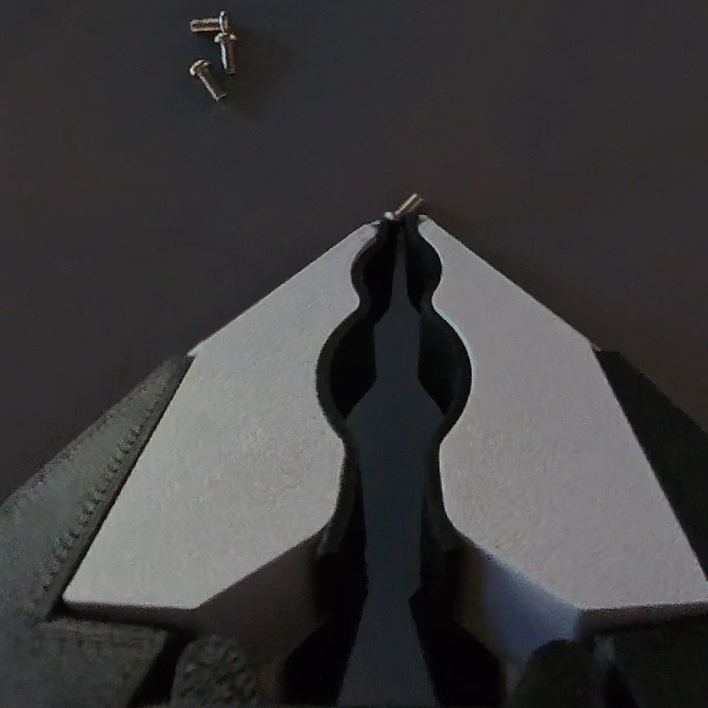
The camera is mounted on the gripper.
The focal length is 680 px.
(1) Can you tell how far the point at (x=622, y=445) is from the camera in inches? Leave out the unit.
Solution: 3.2
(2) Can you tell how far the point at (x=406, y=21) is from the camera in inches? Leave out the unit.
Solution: 6.2
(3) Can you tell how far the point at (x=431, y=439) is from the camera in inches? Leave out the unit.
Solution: 5.8
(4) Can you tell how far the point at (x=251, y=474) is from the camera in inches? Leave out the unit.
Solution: 3.2
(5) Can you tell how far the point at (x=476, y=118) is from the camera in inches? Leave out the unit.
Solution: 6.0
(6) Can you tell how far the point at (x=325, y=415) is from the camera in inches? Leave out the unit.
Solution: 3.4
